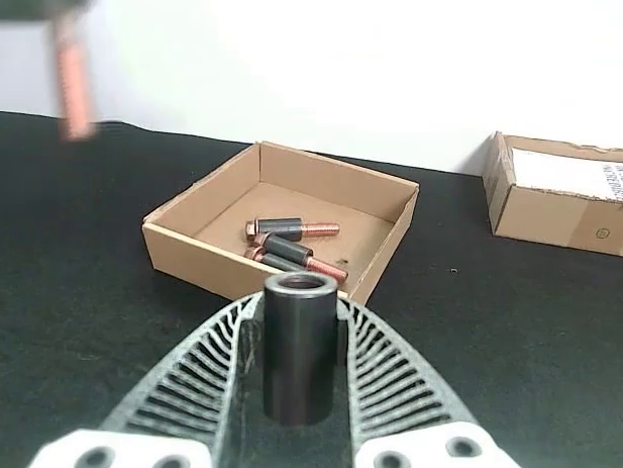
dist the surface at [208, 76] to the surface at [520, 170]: 0.325 metres
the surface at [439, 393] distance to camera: 0.090 metres
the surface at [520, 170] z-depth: 0.403 metres
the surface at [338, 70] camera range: 0.453 metres
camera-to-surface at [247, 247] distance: 0.365 metres
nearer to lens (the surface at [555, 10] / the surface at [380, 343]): The surface at [380, 343]
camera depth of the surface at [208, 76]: 0.486 metres
